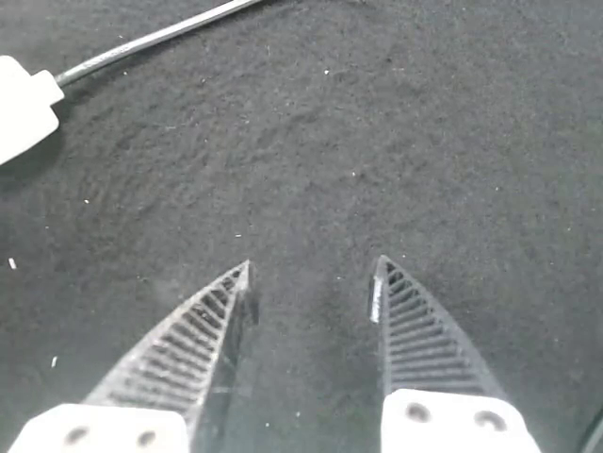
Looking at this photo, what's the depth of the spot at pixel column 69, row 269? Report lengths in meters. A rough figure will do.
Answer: around 0.16 meters
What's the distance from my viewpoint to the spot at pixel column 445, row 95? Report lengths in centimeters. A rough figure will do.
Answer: around 18 centimeters
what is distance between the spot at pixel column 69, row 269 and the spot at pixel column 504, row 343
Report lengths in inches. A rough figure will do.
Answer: around 6 inches
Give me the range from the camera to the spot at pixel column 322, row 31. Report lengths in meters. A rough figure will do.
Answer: around 0.18 meters
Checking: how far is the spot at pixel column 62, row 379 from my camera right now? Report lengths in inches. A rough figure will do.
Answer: around 6 inches
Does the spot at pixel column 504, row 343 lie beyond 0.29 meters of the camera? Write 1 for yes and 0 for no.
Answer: 0
